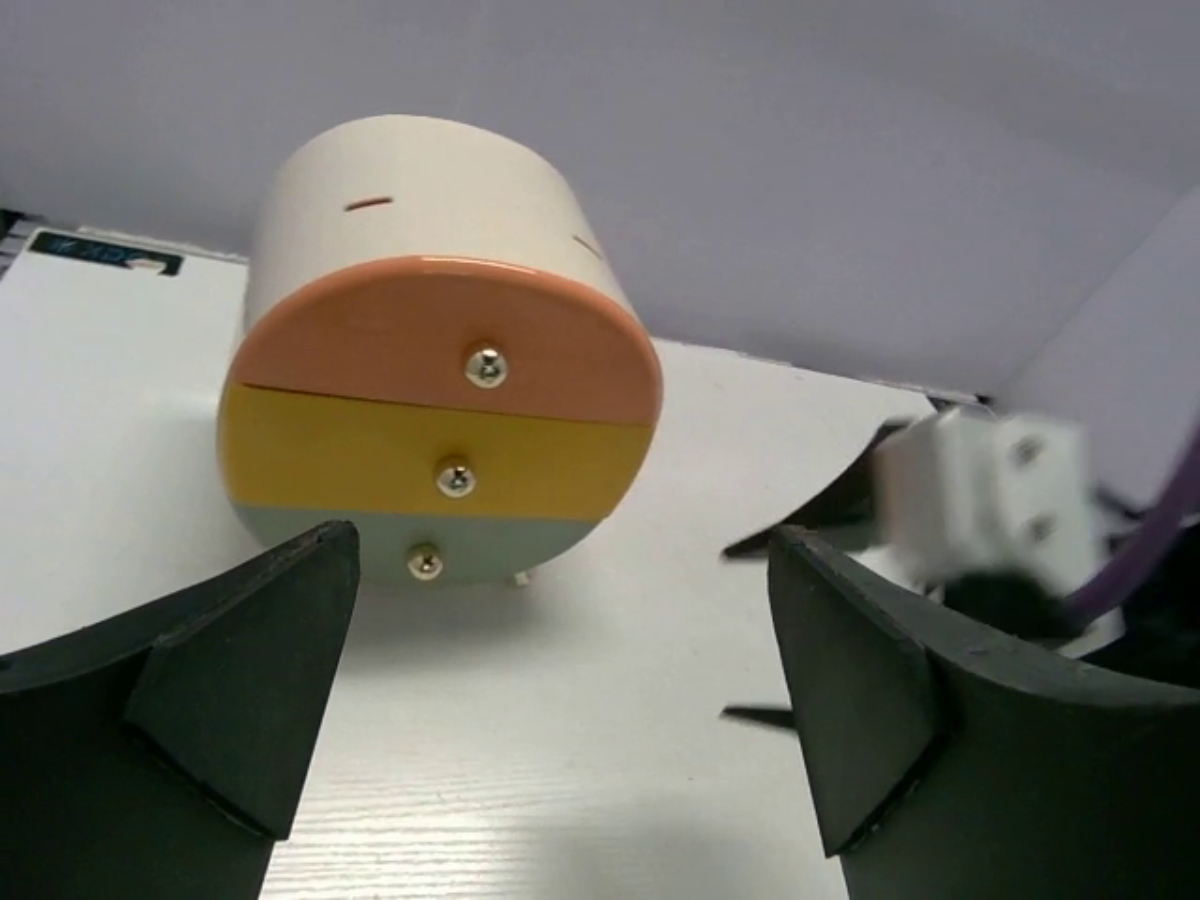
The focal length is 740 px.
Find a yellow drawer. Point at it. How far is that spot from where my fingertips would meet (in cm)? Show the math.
Where the fingertips would meet: at (559, 540), depth ~ 14.9 cm
Yellow drawer: at (297, 450), depth ~ 35.7 cm
Forward = object depth - fingertip depth = 35.7 - 14.9 = 20.8 cm
Right of the fingertips ~ -13.5 cm
Down from the fingertips ~ -2.0 cm
Distance = sqrt(forward**2 + right**2 + down**2) = sqrt(20.8**2 + (-13.5)**2 + (-2.0)**2) = 24.9 cm
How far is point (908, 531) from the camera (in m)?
0.188
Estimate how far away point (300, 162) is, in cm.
41.9
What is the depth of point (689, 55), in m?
0.643
